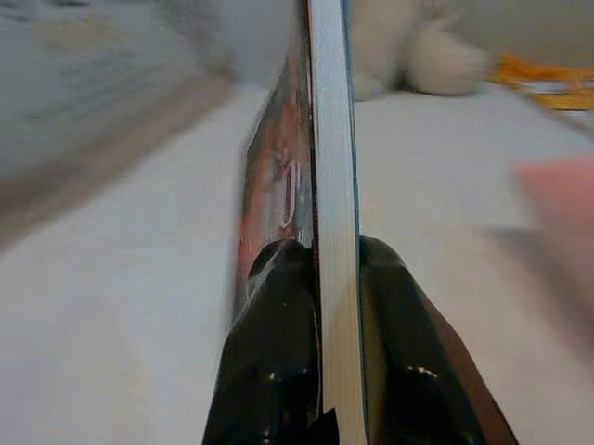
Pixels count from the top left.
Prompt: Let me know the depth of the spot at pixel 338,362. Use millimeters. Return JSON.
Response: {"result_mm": 75}

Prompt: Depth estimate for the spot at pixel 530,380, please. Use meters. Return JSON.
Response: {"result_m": 0.275}

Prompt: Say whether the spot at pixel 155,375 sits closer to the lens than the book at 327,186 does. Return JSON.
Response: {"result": false}

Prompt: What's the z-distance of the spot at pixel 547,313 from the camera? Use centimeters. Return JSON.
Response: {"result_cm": 32.8}

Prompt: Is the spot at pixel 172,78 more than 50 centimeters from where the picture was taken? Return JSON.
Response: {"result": true}

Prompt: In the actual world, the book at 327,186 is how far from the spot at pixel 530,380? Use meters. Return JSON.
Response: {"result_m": 0.278}

